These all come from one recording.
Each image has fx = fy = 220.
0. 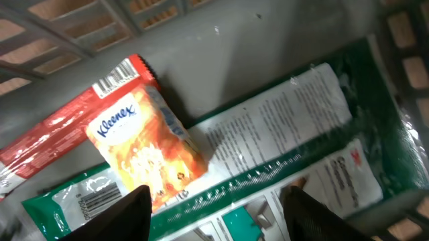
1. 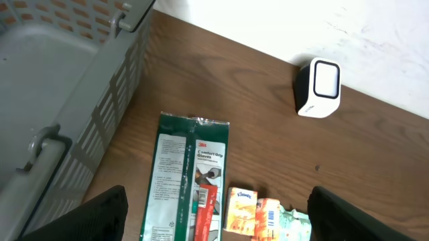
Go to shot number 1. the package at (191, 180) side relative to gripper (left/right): left
